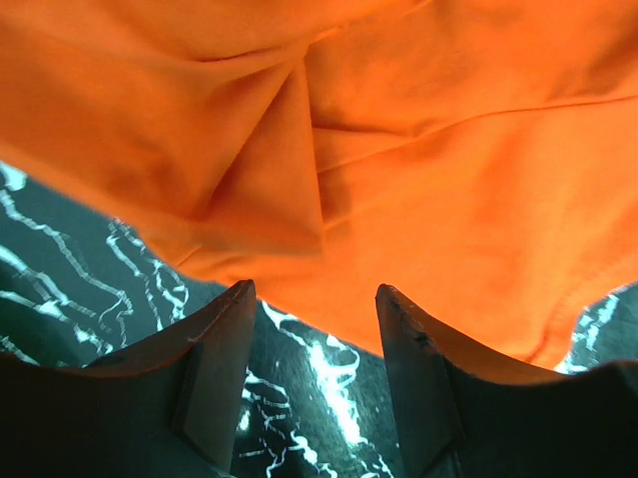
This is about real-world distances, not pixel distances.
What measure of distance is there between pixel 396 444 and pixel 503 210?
0.168 metres

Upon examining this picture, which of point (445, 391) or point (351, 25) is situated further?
point (351, 25)

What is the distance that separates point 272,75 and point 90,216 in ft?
0.339

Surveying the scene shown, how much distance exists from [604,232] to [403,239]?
3.63 inches

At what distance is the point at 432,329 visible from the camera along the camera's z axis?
9.6 centimetres

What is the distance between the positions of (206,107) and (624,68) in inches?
6.00

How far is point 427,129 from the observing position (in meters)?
0.150

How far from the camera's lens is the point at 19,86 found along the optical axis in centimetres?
11.8

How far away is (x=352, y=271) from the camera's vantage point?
183mm

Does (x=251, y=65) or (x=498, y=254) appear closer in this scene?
(x=251, y=65)

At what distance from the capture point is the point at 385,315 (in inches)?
5.35

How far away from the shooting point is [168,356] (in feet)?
0.248

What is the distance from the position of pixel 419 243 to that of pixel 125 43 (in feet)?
0.438

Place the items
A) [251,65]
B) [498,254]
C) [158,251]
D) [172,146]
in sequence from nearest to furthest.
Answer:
1. [251,65]
2. [172,146]
3. [158,251]
4. [498,254]

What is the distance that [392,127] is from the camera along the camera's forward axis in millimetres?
149

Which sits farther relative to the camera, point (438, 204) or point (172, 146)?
point (438, 204)

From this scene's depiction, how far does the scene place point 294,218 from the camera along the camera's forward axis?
0.481 feet

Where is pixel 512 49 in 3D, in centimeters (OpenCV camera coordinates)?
(7.0, -6.9, 14.0)

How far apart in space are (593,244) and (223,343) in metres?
0.172

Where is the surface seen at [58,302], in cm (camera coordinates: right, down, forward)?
(-12.4, 3.0, 18.4)

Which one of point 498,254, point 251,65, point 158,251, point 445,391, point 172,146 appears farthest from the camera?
point 498,254

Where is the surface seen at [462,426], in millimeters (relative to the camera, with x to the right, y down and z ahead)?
(23, 30, 62)

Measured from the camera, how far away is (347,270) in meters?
0.182
